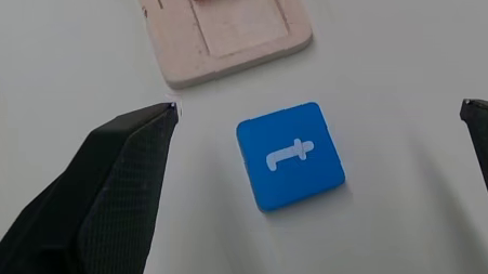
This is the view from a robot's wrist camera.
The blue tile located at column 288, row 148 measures 3.2 cm across.
